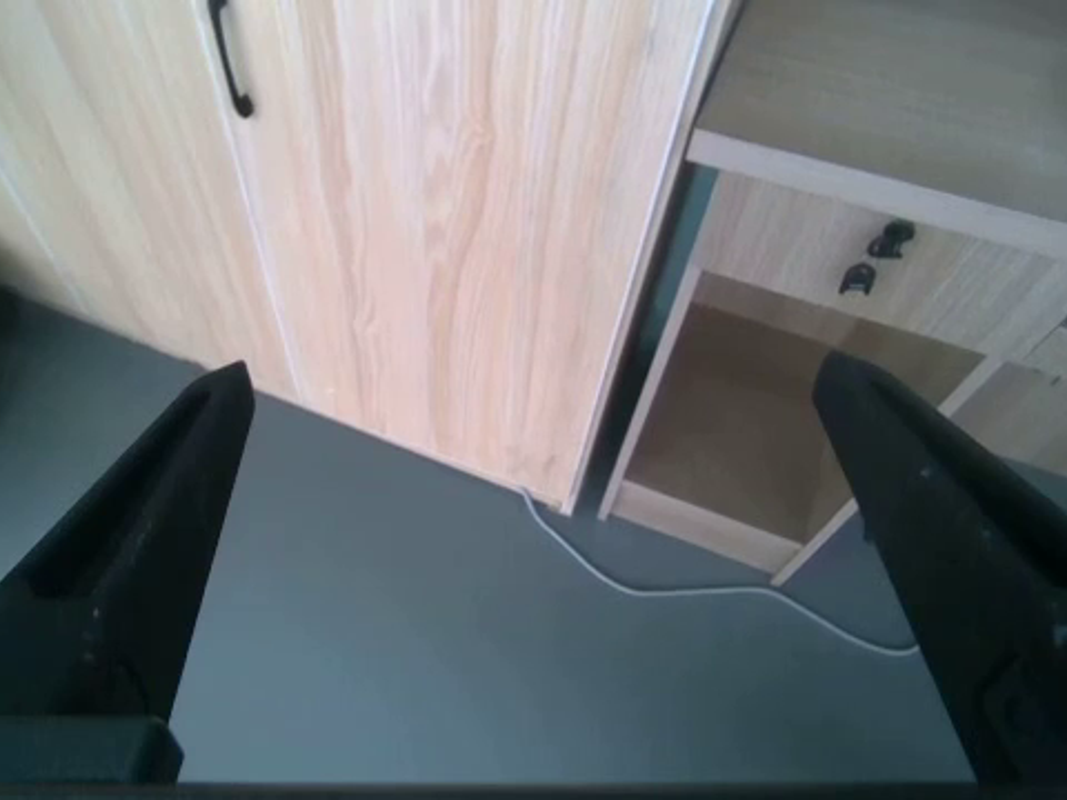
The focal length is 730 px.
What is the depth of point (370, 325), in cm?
90.2
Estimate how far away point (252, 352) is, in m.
1.059
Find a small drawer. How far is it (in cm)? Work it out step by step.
Position in the image: (974, 292)
Opposite edges: (705, 221), (1063, 318)
Size in the image = √((1063 - 705)² + (318 - 221)²) = 371 px
Actual size ≈ 28.8 cm
Depth = focal length · actual size / size in the image = 730 · 28.8 / 371 = 56.7 cm
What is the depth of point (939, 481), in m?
0.097
